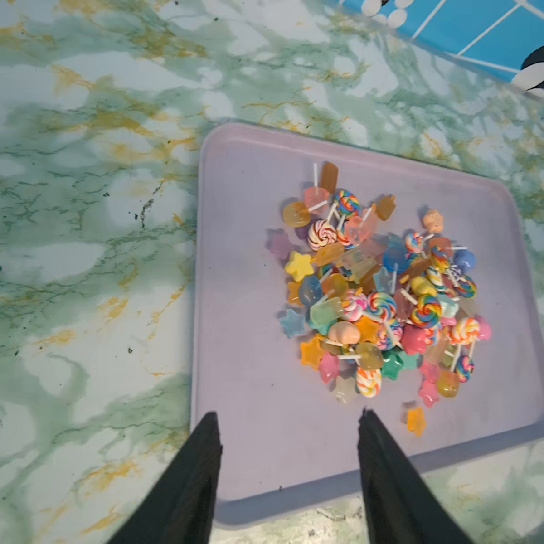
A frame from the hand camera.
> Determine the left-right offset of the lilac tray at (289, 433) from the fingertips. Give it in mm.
Probably 4 mm to the right.
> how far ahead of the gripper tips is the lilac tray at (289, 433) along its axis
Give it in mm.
I'd say 86 mm.
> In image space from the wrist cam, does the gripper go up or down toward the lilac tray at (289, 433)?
Should be down.
